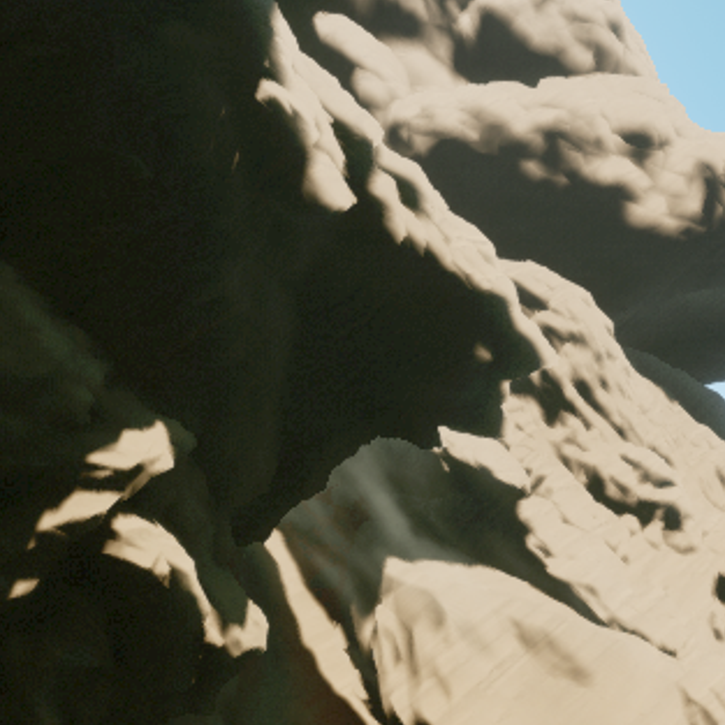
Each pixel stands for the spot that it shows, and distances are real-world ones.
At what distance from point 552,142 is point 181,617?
66311 millimetres

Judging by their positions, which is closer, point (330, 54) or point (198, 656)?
point (198, 656)

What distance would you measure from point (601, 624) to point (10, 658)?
31559 mm

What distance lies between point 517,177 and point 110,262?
194 feet

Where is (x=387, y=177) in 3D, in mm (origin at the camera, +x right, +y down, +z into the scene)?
(926, -6279, 26418)

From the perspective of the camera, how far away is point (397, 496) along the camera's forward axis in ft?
166

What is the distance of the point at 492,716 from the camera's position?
31070 millimetres

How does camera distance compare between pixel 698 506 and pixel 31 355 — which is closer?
pixel 31 355

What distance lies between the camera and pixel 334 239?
84.9 ft

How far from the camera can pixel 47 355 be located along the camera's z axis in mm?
15989

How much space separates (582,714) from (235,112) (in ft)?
91.6

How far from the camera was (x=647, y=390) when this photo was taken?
61947 millimetres

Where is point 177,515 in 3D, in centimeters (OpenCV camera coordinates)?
(-469, 396, 1864)

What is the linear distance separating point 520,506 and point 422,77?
55.2 m

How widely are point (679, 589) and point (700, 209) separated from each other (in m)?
42.9

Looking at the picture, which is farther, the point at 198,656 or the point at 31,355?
the point at 198,656

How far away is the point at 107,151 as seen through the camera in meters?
19.9

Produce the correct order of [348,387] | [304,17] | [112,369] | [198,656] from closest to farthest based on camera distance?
1. [198,656]
2. [112,369]
3. [348,387]
4. [304,17]

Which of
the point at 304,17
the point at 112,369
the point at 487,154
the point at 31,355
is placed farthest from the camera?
the point at 304,17

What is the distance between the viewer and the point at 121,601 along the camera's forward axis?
16.1 meters

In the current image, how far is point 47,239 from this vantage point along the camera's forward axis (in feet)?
61.5

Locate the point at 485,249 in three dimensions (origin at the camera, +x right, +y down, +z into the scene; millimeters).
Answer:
(4973, -4402, 30228)

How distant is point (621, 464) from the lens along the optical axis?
162 ft
